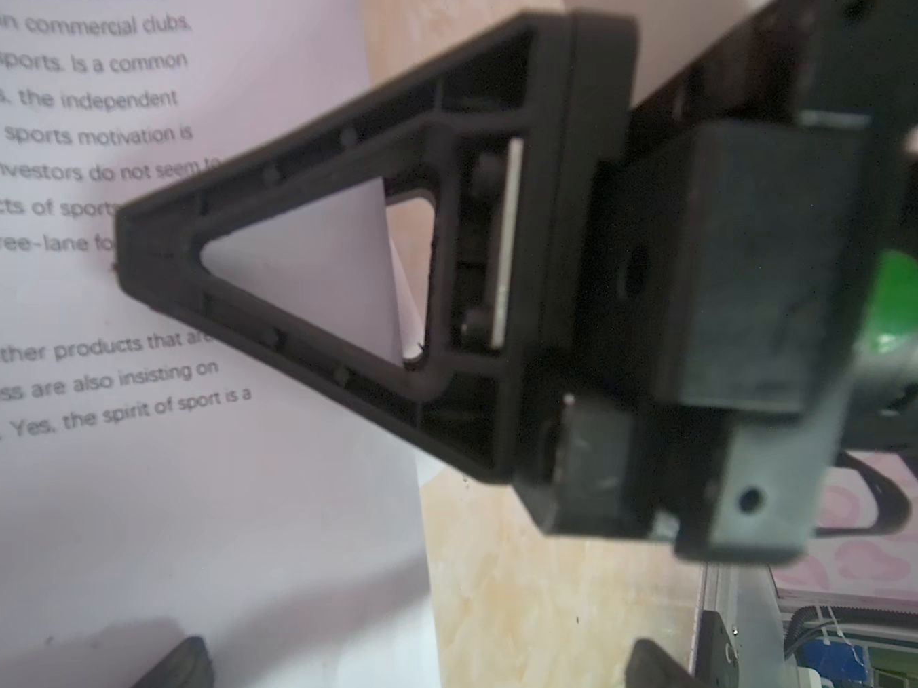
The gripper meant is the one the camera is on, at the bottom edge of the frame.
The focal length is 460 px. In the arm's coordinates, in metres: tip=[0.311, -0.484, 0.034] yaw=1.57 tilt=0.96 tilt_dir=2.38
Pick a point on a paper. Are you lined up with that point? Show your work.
Paper: pixel (60, 488)
Going straight down, the gripper lands at: (313, 632)
Offset right in the picture: about -0.056 m
Offset up in the picture: about 0.034 m
Picture right, in the arm's axes = (cos(yaw), sin(yaw)) = (cos(1.57), sin(1.57)) = (0.001, 1.000)
Picture up, in the arm's axes = (-sin(yaw), cos(yaw)) = (-1.000, 0.001)
Move = offset right * picture right + offset up * picture up = -0.056 * (0.001, 1.000) + 0.034 * (-1.000, 0.001) = (-0.034, -0.056) m
New position = tip + move = (0.311, -0.484) + (-0.034, -0.056) = (0.277, -0.540) m
Distance to move = sqrt((-0.034)^2 + (-0.056)^2) = 0.066 m
Lined up (within 0.02 m)? 0.066 >= 0.02, so no
